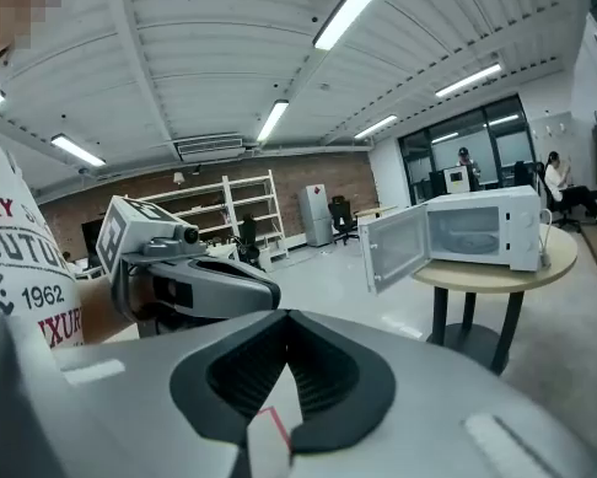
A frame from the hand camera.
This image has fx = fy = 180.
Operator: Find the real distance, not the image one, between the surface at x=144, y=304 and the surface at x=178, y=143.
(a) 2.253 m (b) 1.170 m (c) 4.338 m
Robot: c
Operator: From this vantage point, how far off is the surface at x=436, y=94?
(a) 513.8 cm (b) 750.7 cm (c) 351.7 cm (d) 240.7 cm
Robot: d
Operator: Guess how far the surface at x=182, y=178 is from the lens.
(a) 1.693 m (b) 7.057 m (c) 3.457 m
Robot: c
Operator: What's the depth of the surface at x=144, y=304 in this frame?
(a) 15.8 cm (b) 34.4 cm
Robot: a
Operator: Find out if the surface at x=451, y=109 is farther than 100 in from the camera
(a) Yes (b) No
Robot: a
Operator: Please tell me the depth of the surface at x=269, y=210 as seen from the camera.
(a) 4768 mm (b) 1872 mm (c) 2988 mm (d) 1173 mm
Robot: a
